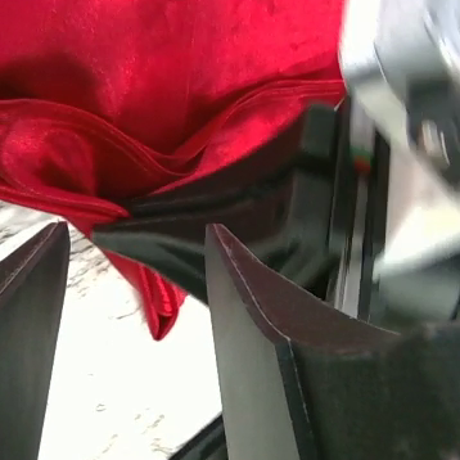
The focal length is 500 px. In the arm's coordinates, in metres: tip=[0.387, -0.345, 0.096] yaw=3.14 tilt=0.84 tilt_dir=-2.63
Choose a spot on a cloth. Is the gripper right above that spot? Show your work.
Cloth: at (152, 27)
Going straight down, the gripper lands at: (23, 164)
Offset right in the picture ≈ 0.078 m
Offset up in the picture ≈ 0.037 m
Picture right, in the arm's axes = (cos(yaw), sin(yaw)) = (cos(3.14), sin(3.14)) = (-1.000, 0.002)
Picture up, in the arm's axes = (-sin(yaw), cos(yaw)) = (-0.002, -1.000)
Move = offset right * picture right + offset up * picture up = 0.078 * (-1.000, 0.002) + 0.037 * (-0.002, -1.000) = (-0.078, -0.037) m
Target = tip + move = (0.387, -0.345) + (-0.078, -0.037) = (0.309, -0.382) m
Distance to move = sqrt((-0.078)^2 + (-0.037)^2) = 0.086 m
Lined up (within 0.02 m)? 0.086 >= 0.02, so no
